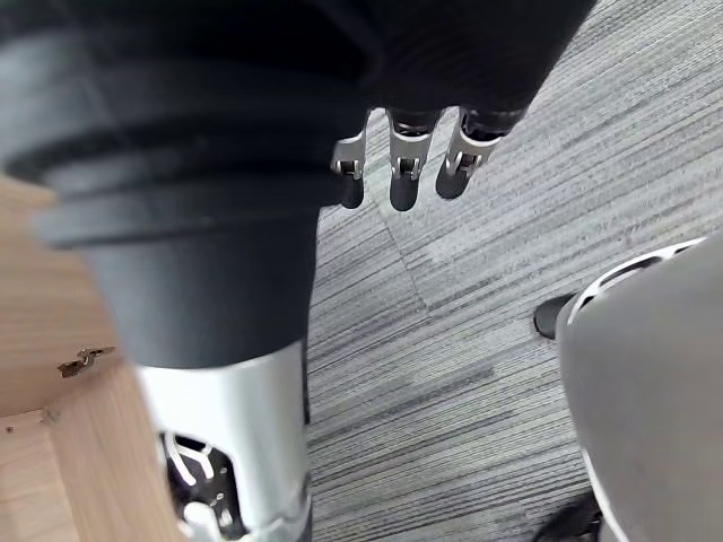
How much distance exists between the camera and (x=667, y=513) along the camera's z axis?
11.9 cm

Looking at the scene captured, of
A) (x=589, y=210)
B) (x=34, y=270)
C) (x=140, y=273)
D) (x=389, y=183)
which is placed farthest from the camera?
(x=389, y=183)

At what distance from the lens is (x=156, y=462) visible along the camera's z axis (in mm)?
653

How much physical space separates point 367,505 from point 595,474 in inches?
22.10

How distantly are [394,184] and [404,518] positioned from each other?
606 mm

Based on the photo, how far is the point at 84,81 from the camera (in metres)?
0.04

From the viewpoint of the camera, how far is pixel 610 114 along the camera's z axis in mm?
492

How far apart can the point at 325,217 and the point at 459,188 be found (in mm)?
486

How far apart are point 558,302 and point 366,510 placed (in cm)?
48.8

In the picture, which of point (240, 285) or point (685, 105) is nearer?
point (240, 285)

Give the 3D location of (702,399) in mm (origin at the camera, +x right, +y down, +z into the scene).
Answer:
(137, 44, 128)

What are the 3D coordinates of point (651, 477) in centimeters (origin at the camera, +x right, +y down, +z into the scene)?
(11.8, 7.5, 13.0)

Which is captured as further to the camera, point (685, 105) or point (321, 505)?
point (321, 505)

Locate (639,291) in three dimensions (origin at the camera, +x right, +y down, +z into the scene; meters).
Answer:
(0.159, 0.004, 0.186)

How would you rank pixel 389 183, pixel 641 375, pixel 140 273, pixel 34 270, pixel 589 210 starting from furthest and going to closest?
pixel 389 183
pixel 589 210
pixel 34 270
pixel 641 375
pixel 140 273

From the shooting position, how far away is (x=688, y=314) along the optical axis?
0.15 meters

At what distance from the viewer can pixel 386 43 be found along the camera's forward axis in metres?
0.05

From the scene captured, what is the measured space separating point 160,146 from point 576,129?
630mm

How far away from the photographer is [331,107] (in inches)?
1.97

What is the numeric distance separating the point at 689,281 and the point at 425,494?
0.55 metres

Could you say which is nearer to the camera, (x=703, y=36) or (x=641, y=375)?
(x=641, y=375)

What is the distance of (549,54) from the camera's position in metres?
0.07

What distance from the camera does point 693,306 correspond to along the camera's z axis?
0.15 m
